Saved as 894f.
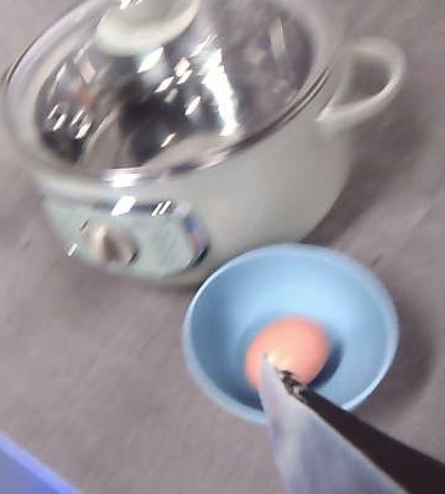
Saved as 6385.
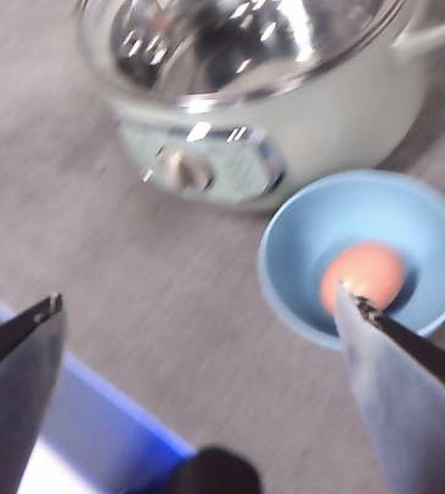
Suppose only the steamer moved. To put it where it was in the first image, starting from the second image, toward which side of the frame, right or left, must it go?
left
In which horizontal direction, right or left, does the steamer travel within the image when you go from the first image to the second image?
right
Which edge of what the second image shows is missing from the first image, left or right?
left
